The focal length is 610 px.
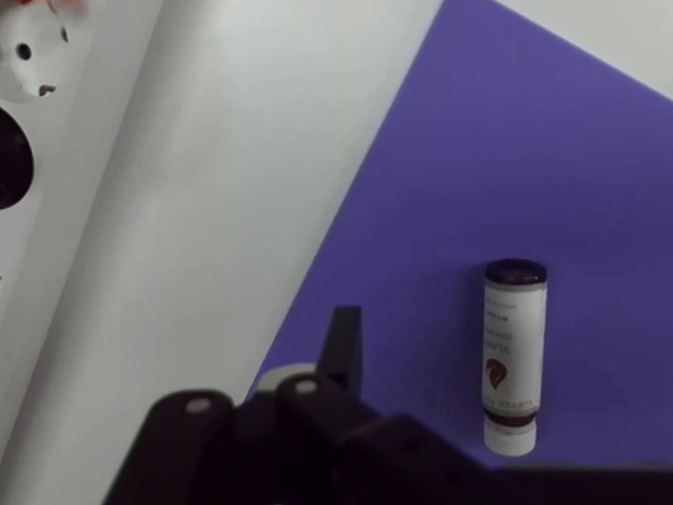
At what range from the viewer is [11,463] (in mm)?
325

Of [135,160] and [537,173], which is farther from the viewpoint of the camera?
[135,160]

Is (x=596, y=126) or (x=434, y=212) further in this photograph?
(x=434, y=212)

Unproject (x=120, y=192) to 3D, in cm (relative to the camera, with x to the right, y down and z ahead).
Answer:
(-9.0, -2.5, 27.1)

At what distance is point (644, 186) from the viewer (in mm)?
224

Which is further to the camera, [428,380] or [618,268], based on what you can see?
[428,380]

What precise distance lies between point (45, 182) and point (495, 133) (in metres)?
0.167

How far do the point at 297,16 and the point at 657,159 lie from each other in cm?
14.8

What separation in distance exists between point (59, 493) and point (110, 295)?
0.116m

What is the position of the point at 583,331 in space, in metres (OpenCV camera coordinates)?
(0.104, 0.033, 0.244)

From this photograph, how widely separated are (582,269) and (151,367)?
0.199m

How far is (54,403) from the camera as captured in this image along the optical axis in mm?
310

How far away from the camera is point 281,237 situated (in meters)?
0.262

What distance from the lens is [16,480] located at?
328mm

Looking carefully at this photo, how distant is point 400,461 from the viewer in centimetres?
8.7

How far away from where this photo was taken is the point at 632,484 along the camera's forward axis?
0.088m

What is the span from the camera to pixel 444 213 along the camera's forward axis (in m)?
0.243
